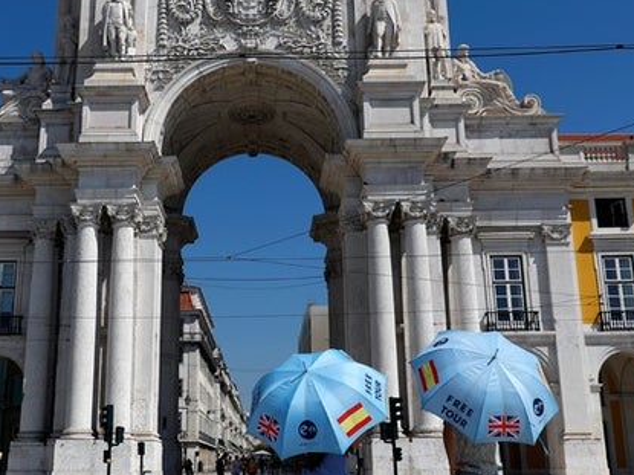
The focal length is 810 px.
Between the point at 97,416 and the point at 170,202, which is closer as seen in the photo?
the point at 97,416

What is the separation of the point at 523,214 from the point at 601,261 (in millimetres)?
3677

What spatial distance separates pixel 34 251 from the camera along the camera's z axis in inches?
1226

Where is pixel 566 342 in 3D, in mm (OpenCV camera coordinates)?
(9480, 4054, 31795)

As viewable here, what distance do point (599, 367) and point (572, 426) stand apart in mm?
2931

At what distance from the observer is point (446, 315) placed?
3145 cm

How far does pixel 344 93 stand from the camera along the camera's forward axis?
32115 millimetres

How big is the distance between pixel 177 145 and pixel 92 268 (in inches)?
389

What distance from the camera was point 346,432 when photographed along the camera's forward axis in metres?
7.37

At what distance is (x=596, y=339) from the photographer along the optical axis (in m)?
32.4

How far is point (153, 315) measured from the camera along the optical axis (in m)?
29.7

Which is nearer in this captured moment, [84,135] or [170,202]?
[84,135]

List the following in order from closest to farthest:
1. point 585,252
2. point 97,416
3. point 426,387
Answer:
point 426,387 < point 97,416 < point 585,252

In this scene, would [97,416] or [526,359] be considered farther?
[97,416]

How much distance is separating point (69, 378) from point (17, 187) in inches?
341

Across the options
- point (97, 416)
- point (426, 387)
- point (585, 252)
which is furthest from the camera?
point (585, 252)

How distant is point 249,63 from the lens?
1287 inches

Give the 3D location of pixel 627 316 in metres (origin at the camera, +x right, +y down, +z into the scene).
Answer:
(12.11, 3.14, 32.84)

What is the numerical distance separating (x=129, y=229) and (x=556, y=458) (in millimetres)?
18110

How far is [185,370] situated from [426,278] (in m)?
50.4

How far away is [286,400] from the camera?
7.46 m

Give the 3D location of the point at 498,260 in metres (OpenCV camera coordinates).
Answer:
(7.17, 0.93, 32.90)

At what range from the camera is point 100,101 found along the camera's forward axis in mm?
30325
